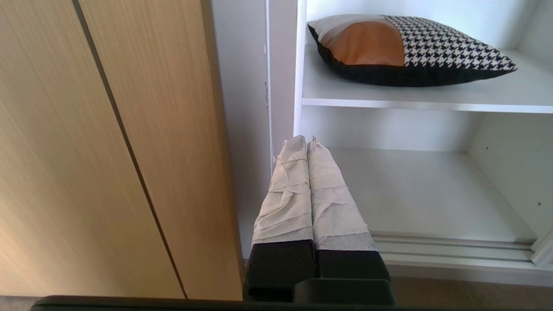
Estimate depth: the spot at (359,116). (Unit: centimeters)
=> 112.1
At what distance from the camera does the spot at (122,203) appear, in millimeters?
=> 476
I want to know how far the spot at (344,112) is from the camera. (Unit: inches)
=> 43.9
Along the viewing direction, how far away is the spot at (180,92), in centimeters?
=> 33.6
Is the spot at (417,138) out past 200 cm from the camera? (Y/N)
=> N
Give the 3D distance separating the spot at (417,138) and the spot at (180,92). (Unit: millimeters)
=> 1086
